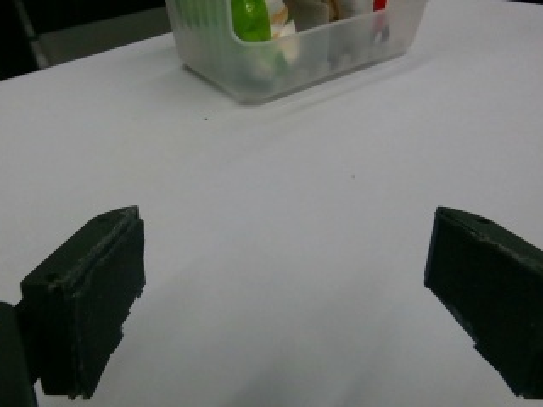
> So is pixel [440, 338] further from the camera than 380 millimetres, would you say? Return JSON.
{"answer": false}
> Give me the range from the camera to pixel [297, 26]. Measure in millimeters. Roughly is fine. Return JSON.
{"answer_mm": 316}
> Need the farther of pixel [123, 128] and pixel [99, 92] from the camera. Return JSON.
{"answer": "pixel [99, 92]"}
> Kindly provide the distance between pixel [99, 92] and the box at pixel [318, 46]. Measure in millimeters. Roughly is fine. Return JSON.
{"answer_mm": 196}
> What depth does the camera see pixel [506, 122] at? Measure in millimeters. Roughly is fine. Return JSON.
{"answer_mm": 286}
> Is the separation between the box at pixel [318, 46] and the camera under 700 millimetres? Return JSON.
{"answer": true}
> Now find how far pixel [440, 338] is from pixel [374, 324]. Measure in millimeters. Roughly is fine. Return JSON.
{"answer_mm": 27}
